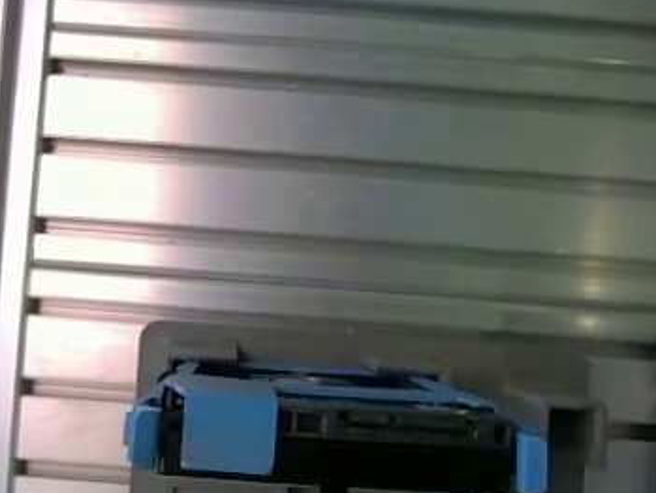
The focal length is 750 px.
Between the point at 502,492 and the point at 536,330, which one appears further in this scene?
the point at 536,330

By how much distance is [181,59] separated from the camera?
0.37 metres

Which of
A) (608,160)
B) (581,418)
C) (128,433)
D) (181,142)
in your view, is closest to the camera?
(128,433)

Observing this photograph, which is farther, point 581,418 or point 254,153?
point 254,153

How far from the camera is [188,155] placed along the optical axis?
14.32 inches

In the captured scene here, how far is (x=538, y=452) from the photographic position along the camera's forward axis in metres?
0.21

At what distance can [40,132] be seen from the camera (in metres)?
0.36

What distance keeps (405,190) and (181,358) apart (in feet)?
0.45

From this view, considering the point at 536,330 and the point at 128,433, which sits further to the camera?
the point at 536,330

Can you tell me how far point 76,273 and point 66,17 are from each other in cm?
12.8

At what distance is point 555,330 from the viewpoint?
0.38m

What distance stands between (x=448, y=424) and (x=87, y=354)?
0.20 metres

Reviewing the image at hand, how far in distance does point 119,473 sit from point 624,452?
0.25m

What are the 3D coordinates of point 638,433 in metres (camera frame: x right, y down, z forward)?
(0.151, 0.092, 0.381)

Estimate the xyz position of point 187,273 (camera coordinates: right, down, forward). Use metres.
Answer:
(-0.069, 0.013, 0.360)

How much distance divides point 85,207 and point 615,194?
262mm

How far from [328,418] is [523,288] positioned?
0.20 meters

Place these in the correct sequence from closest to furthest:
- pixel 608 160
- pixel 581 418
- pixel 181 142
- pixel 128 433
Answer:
pixel 128 433
pixel 581 418
pixel 181 142
pixel 608 160

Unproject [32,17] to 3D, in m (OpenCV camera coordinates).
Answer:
(-0.147, -0.114, 0.358)

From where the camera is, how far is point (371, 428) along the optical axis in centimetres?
21.2

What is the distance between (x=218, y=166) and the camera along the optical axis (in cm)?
36.5

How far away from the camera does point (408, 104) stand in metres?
0.38

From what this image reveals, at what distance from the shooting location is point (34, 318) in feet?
1.15
